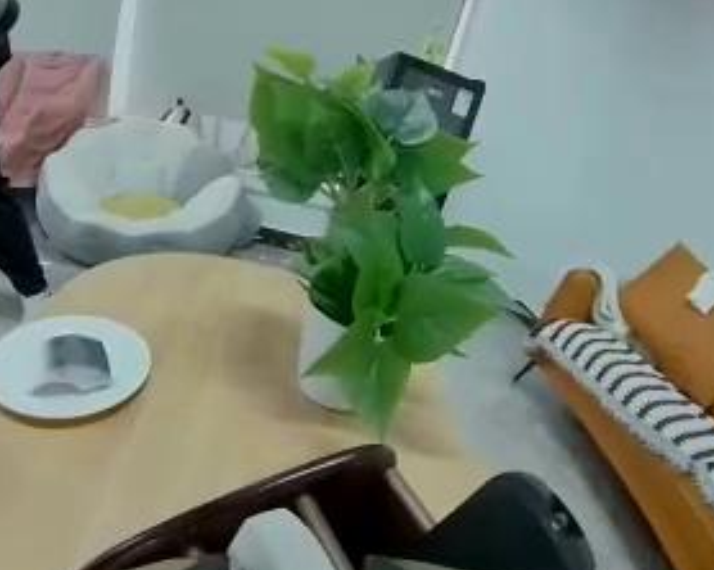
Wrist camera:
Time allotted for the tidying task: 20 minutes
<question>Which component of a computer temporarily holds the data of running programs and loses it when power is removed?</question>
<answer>Random-access memory (RAM)</answer>
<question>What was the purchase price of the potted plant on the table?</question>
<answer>The photo cannot reveal what the plant cost.</answer>
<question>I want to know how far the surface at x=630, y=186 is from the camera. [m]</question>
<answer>2.01</answer>
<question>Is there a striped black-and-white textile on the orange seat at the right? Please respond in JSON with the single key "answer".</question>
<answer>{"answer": "yes"}</answer>
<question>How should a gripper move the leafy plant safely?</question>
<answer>It should grasp the pot firmly rather than the leaves and keep it upright while moving it slowly.</answer>
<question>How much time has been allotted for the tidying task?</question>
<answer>20 minutes</answer>
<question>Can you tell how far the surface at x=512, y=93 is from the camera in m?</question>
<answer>2.06</answer>
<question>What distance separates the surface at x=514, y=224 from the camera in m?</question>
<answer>2.34</answer>
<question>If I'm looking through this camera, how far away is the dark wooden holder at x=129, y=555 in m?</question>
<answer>0.11</answer>
